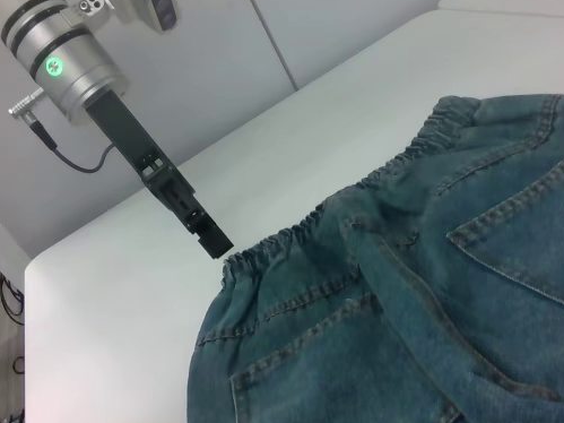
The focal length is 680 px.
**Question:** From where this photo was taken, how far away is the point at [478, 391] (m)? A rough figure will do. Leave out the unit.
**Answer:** 0.30

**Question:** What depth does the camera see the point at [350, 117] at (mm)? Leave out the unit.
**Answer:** 728

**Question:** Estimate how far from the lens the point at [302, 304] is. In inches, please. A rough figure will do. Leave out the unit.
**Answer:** 19

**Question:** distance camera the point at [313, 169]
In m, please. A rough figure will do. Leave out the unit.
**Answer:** 0.66

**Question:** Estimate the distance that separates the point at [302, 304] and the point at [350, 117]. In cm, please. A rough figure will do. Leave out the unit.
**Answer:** 31

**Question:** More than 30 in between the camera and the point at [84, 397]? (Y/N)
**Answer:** N

